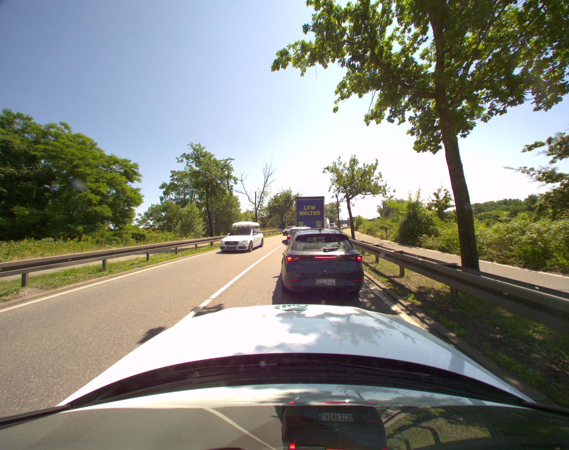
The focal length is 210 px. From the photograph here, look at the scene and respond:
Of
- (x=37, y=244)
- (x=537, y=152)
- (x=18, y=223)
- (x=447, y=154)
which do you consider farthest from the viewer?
(x=18, y=223)

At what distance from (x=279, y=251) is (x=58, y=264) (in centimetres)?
904

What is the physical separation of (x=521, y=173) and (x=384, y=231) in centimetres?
832

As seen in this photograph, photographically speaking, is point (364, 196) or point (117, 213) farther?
point (117, 213)

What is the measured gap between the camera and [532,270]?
18.5ft

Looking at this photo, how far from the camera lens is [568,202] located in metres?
10.1

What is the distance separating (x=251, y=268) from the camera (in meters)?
7.65

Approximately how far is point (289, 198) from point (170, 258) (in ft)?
102

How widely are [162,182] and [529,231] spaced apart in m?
46.2

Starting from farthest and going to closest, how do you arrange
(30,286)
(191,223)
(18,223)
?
(191,223)
(18,223)
(30,286)

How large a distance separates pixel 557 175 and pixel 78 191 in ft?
105

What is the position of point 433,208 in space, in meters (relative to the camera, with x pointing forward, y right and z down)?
(18.68, 12.76, -1.35)

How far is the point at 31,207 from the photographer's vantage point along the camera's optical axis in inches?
615

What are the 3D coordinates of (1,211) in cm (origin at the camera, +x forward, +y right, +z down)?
(1541, -2078, -85)

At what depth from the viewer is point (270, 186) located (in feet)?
94.0

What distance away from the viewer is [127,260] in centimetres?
946

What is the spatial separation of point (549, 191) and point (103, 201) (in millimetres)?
30457

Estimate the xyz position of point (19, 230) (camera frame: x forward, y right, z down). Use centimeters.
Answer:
(1672, -2114, 54)

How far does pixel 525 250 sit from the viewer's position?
6.04 metres

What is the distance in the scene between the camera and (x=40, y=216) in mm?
15194

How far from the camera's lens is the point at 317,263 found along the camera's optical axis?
157 inches

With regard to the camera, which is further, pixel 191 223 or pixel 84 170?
pixel 191 223
